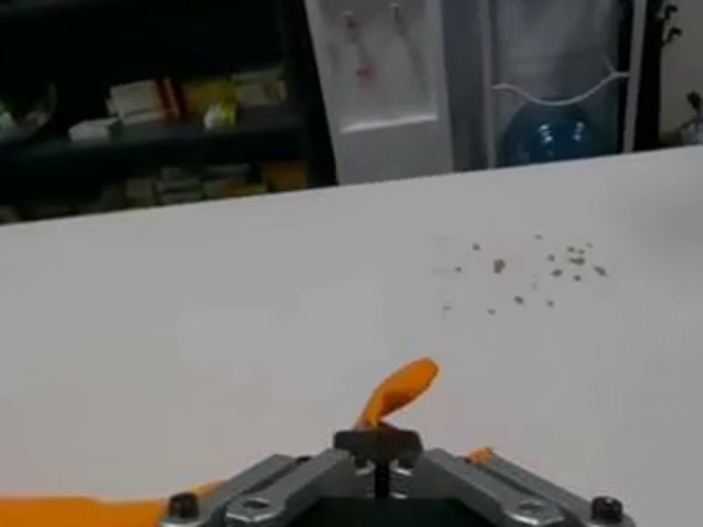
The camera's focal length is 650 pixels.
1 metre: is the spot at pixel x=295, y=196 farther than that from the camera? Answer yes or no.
No.
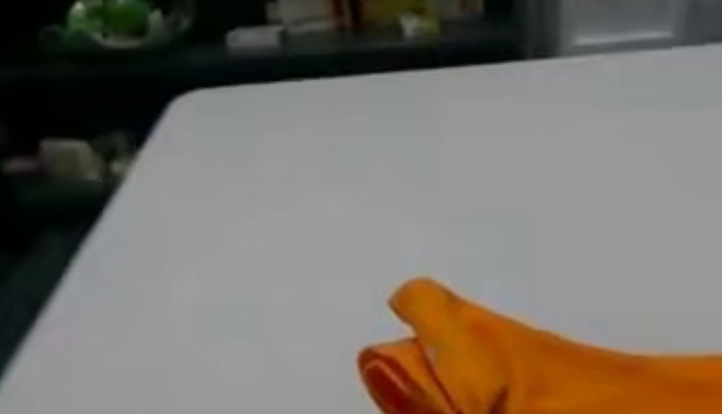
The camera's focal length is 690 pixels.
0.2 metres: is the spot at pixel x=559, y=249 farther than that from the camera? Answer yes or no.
Yes.
